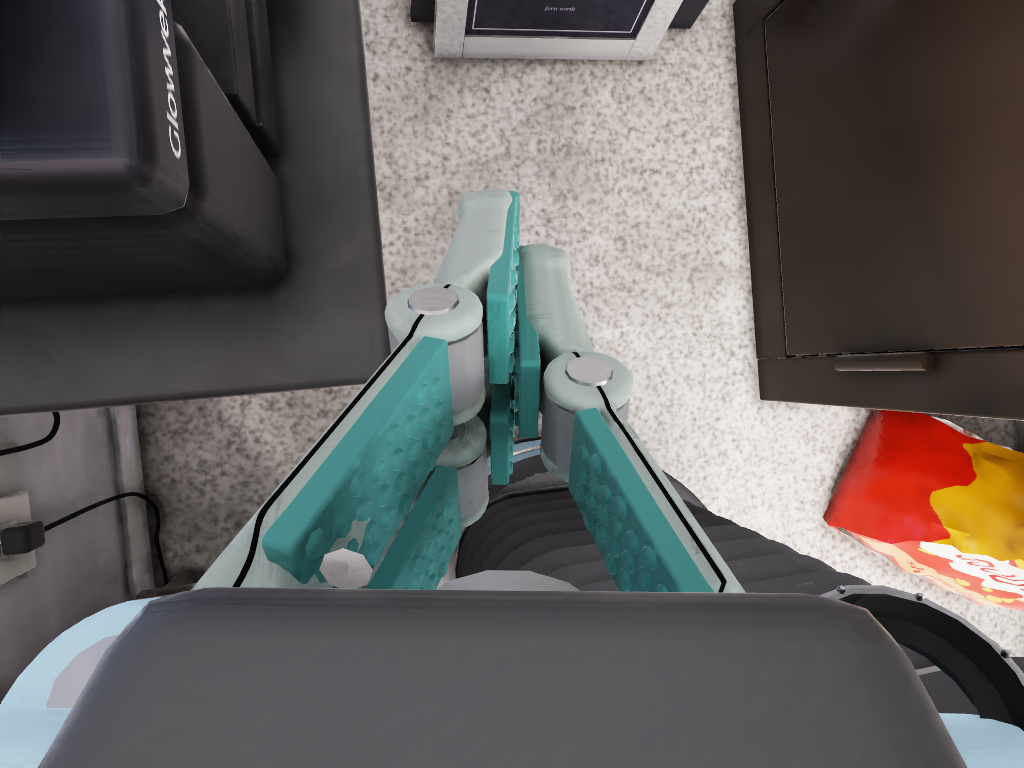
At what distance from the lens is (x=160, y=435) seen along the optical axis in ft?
2.997

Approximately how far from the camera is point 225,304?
31.5 centimetres

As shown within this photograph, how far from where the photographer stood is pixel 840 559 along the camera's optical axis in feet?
3.756

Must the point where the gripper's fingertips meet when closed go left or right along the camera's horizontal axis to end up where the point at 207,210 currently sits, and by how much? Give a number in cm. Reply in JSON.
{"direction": "left", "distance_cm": 9.8}

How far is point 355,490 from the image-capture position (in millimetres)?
64

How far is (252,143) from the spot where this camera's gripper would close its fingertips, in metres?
0.188

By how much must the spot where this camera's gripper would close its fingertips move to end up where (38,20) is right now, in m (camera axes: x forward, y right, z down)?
(0.002, -0.108, -0.067)

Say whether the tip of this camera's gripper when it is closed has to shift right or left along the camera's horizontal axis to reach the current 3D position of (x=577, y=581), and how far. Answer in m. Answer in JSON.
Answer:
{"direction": "right", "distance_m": 0.052}

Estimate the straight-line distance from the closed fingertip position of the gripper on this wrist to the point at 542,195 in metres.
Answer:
0.942

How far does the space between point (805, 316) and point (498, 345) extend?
3.250ft

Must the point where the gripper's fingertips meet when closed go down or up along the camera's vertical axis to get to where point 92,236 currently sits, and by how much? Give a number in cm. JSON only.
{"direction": "up", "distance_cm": 2.9}

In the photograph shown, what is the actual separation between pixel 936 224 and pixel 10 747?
899mm

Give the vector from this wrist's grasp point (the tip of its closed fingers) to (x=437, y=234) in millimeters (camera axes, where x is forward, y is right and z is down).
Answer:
(856, -126, -235)

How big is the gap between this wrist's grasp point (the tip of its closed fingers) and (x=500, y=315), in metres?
0.037

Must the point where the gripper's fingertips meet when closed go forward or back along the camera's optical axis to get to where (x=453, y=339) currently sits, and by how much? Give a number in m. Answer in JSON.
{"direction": "back", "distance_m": 0.046}

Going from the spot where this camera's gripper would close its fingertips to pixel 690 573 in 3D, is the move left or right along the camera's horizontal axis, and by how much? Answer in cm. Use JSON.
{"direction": "right", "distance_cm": 2.0}

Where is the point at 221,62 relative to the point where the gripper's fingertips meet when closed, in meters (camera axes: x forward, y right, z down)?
(0.102, -0.116, -0.112)

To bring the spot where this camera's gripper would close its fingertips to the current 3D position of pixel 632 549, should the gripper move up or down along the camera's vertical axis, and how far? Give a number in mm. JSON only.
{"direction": "down", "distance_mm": 38}

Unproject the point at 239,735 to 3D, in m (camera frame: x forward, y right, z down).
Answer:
(0.019, -0.009, 0.011)

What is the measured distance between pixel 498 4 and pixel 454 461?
98.6 centimetres
